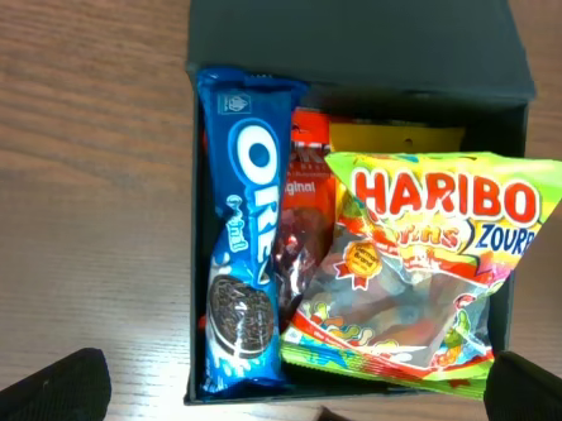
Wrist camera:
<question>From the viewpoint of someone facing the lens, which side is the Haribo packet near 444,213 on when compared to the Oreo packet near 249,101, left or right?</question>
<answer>Left</answer>
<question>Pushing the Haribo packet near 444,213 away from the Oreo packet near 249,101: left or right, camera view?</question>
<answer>Right</answer>
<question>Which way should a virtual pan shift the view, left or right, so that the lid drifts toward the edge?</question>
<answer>Left</answer>
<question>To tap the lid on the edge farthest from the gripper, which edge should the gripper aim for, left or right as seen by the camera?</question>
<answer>Right</answer>
